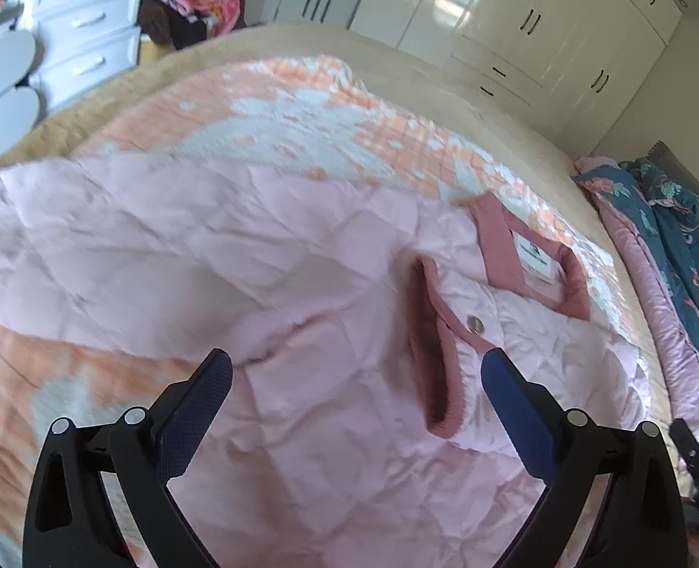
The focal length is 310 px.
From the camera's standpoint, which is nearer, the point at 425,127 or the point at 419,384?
the point at 419,384

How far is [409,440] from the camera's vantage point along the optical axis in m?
0.173

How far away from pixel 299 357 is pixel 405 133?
44.5 cm

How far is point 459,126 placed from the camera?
670mm

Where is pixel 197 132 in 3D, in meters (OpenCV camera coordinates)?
(-0.176, -0.172, 0.290)

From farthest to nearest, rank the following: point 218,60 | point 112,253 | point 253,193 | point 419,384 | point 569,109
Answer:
1. point 569,109
2. point 218,60
3. point 253,193
4. point 419,384
5. point 112,253

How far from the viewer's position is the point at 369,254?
247 millimetres

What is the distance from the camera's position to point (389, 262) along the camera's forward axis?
252 mm

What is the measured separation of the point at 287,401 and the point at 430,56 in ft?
8.370

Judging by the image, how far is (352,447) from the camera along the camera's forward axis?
0.158 meters

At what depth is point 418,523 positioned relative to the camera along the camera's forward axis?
0.139 metres

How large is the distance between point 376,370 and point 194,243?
143mm

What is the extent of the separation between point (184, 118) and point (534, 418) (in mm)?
412

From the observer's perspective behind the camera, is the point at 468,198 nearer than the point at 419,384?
No

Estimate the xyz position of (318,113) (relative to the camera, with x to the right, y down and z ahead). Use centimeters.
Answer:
(-4.8, -25.6, 41.0)

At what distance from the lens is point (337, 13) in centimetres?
198.3

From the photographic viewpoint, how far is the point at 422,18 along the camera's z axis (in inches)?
62.65

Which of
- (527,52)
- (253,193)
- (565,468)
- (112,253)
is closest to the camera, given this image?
(565,468)

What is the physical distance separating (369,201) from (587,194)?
50.54 inches

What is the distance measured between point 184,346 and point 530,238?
0.443 meters

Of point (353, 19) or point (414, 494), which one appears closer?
point (414, 494)

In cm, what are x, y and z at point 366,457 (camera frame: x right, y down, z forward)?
(1.0, 10.0, 15.7)

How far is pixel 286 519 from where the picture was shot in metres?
0.120
